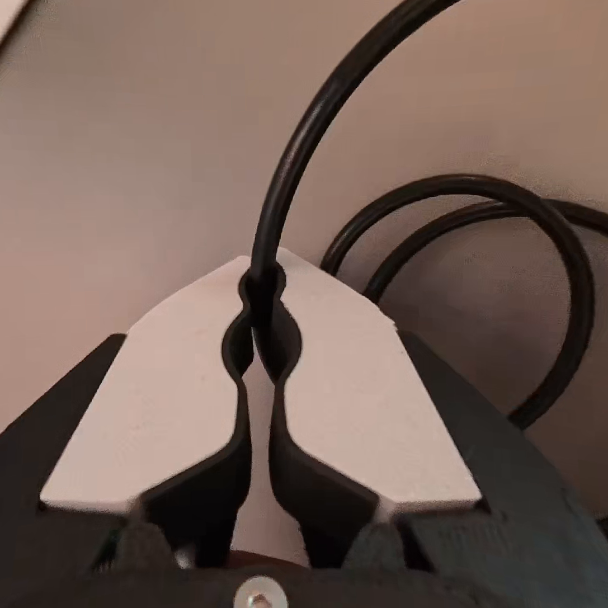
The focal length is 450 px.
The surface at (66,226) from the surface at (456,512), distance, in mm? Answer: 173 millimetres
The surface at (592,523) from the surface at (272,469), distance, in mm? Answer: 47 millimetres
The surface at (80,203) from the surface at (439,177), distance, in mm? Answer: 137 millimetres
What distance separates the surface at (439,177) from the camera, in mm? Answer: 152 millimetres
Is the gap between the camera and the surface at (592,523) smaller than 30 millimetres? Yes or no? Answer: No
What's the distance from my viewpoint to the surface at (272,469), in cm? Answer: 8.1 centimetres
